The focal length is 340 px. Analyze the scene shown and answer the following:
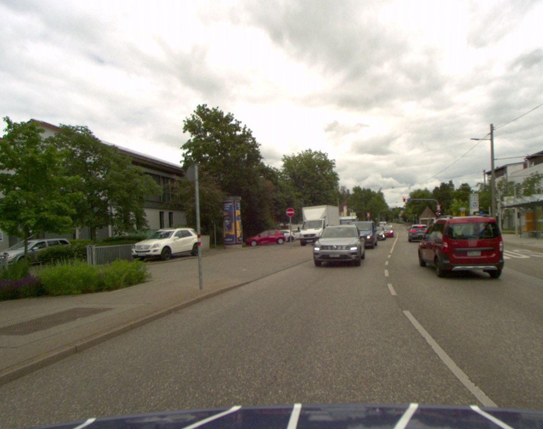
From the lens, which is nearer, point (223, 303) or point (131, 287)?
point (223, 303)

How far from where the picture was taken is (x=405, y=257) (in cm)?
1586

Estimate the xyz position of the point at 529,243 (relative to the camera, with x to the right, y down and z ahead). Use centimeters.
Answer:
(1442, 157, 1795)

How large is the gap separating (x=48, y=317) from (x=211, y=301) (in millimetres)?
3168

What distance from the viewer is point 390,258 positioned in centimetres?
1562

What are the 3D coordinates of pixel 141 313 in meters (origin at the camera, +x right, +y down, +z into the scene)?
(-2.47, 1.92, 6.80)

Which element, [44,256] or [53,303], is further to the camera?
[44,256]

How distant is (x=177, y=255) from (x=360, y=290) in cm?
1358

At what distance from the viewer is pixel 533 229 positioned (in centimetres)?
2293

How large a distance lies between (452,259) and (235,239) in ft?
67.9

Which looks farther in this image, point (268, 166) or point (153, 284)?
point (268, 166)

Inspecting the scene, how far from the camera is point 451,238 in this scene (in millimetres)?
8470

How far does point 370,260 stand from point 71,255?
48.2ft

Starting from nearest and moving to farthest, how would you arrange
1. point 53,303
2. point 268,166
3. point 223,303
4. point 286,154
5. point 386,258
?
1. point 223,303
2. point 53,303
3. point 386,258
4. point 268,166
5. point 286,154

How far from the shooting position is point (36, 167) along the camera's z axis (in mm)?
10924

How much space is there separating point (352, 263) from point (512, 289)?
693 centimetres

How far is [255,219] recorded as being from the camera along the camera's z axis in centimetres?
4014

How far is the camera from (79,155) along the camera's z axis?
67.3ft

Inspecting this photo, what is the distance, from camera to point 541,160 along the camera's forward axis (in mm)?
46444

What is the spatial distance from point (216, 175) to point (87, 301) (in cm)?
2224

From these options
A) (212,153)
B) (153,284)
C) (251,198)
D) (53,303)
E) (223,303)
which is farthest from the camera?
(251,198)

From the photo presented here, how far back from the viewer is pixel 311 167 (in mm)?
68694

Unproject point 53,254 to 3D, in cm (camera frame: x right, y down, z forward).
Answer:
(-1094, 207, 1833)
